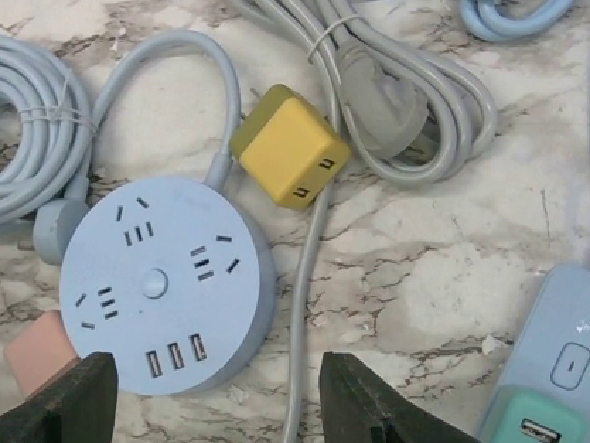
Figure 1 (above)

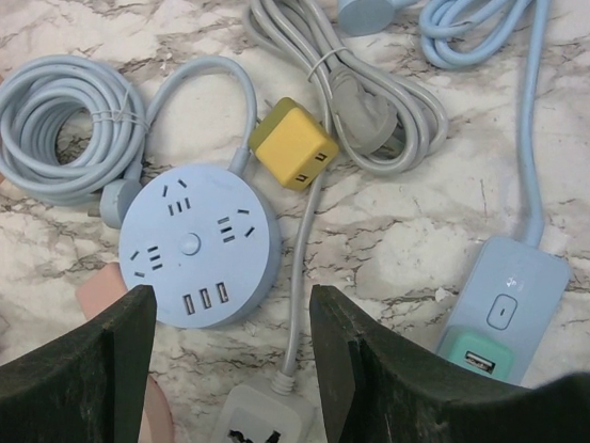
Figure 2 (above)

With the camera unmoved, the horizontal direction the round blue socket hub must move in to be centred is right.
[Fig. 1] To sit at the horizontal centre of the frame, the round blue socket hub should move right.
